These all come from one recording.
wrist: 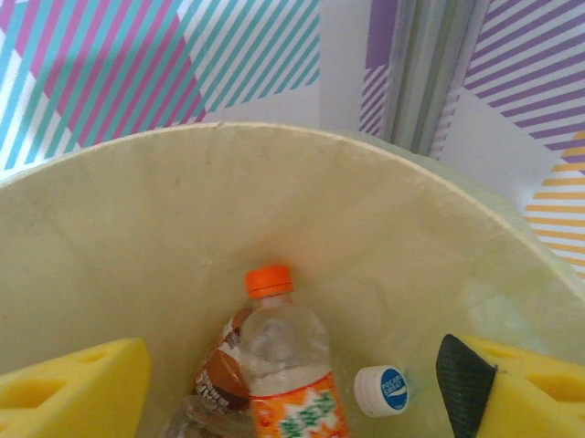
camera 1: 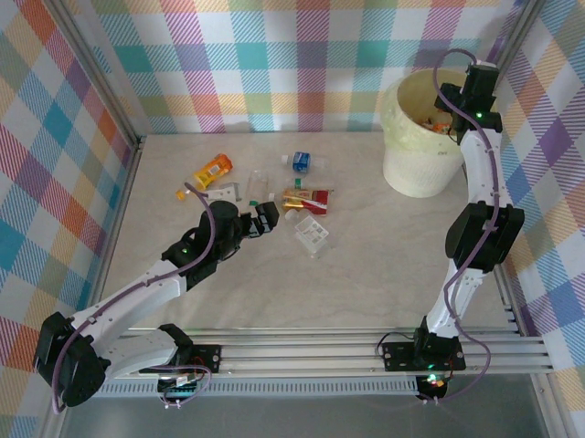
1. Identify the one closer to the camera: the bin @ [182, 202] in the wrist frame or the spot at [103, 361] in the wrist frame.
The closer one is the spot at [103, 361] in the wrist frame.
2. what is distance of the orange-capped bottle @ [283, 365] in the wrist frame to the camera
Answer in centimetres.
21.1 centimeters, roughly.
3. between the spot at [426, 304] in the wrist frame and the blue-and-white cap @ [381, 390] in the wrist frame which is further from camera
The blue-and-white cap @ [381, 390] in the wrist frame is deeper.
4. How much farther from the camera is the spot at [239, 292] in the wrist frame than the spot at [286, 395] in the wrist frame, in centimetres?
Something like 6.5 centimeters.
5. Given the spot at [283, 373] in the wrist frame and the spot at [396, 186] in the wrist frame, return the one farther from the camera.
The spot at [283, 373] in the wrist frame is the more distant one.
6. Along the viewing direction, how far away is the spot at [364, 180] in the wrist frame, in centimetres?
Roughly 16.2 centimeters from the viewpoint.
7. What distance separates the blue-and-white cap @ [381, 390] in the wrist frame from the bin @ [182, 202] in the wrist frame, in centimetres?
Best guess: 15.0 centimeters.
